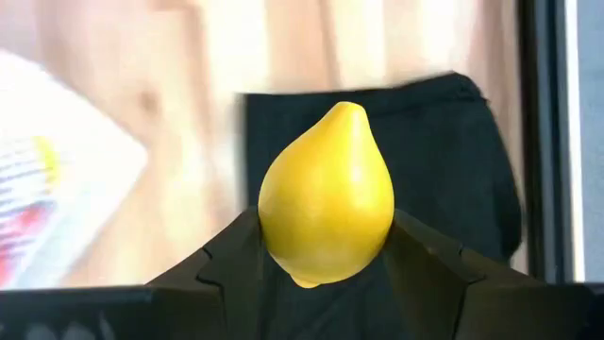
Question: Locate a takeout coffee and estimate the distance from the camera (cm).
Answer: not in this picture

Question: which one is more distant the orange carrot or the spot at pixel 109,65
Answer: can't see any orange carrot

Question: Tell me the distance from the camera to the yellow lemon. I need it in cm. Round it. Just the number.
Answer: 8

